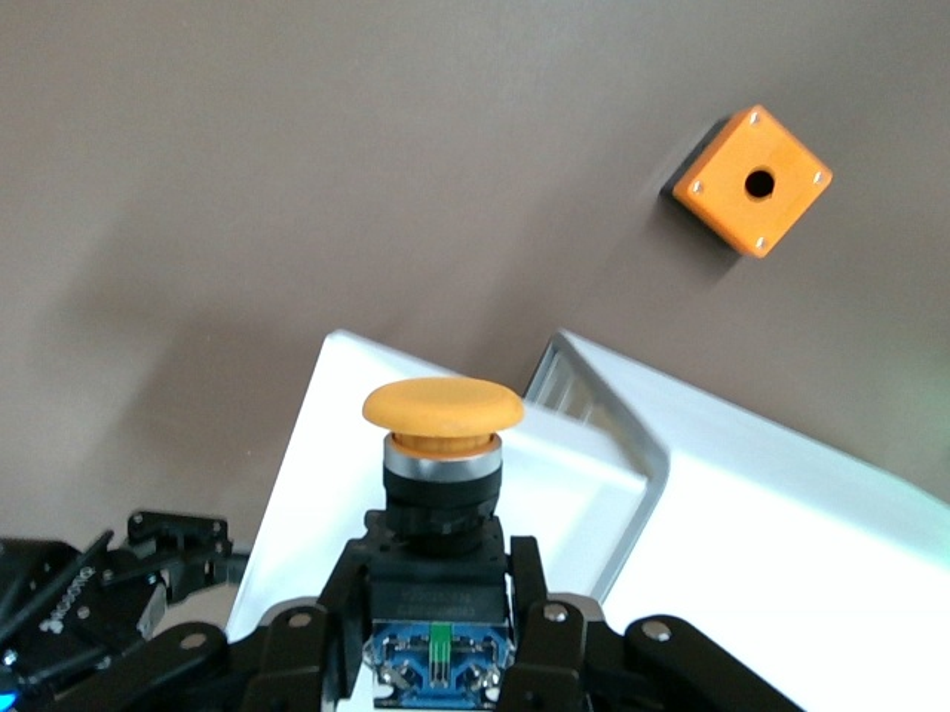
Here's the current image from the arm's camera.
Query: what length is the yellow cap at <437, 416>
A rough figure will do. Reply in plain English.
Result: The object referred to as the yellow cap at <437, 416> is roughly 4 cm long.
